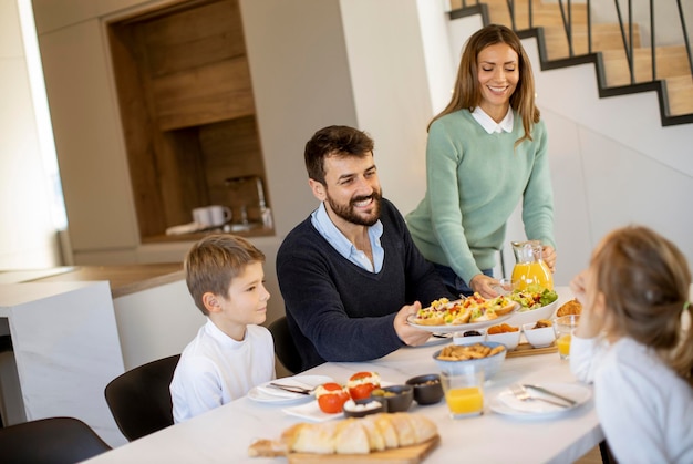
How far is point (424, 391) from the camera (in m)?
1.75
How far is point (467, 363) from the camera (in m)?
1.82
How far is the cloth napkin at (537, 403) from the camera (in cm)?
163.9
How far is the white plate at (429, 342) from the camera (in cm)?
227.7
